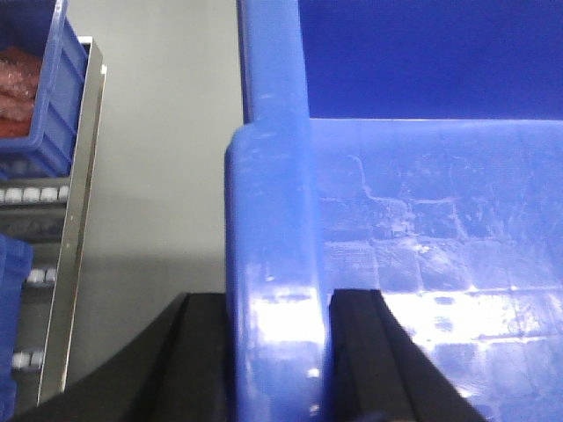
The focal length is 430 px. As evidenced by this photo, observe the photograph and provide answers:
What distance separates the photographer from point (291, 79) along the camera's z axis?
0.335ft

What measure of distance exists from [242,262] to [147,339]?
25 millimetres

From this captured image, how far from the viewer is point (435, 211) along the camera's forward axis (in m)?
0.288

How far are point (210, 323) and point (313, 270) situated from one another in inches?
0.98

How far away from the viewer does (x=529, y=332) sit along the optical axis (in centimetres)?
29.4

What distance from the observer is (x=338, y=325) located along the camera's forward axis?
9.2cm

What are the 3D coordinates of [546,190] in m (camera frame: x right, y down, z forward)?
(0.209, -0.002, 0.331)

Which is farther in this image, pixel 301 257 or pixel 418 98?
pixel 418 98

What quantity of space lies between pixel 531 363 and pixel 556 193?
4.76 inches

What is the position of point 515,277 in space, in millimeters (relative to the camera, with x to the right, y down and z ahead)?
(159, 55, 283)

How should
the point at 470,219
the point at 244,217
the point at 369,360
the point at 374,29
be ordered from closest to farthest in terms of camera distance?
1. the point at 369,360
2. the point at 244,217
3. the point at 374,29
4. the point at 470,219

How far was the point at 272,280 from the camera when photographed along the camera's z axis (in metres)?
0.094

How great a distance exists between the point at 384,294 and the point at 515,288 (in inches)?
3.19

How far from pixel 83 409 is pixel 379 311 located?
2.34 inches

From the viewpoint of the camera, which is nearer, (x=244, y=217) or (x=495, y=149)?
(x=244, y=217)

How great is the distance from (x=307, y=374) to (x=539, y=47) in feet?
0.994

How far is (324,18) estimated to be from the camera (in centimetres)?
25.4

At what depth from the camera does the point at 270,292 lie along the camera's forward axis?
0.092 meters

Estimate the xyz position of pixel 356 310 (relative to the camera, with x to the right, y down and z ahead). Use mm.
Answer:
(19, 26, 94)

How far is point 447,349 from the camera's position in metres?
0.270

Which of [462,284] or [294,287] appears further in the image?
[462,284]

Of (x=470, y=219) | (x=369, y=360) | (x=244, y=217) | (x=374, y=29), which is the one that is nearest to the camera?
(x=369, y=360)

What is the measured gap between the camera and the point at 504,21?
27.3cm
